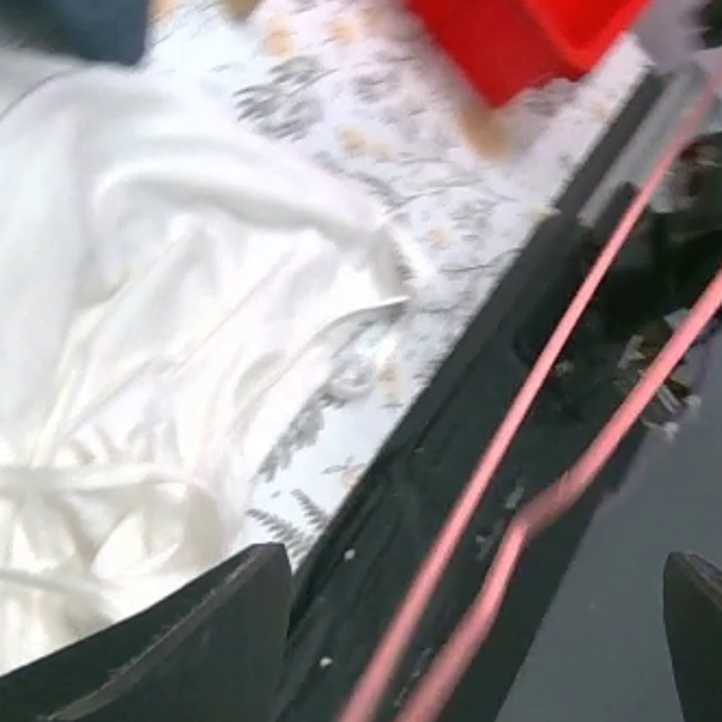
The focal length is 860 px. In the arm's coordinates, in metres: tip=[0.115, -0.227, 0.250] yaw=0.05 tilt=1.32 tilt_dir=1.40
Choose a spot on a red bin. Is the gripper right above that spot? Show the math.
Red bin: at (525, 9)
Where the gripper would land: (66, 676)
Gap right in the image: about 0.150 m
Gap up in the image: about 0.361 m
Image right, in the arm's axes = (cos(yaw), sin(yaw)) = (cos(0.05), sin(0.05)) = (0.999, 0.050)
Image up, in the arm's axes = (-sin(yaw), cos(yaw)) = (-0.050, 0.999)
Move = gap right * image right + gap up * image up = 0.150 * (0.999, 0.050) + 0.361 * (-0.050, 0.999) = (0.132, 0.368) m
New position = tip + move = (0.115, -0.227) + (0.132, 0.368) = (0.247, 0.141) m
Distance to move = sqrt(0.132^2 + 0.368^2) = 0.391 m
Lined up (within 0.02 m)? 0.391 >= 0.02, so no
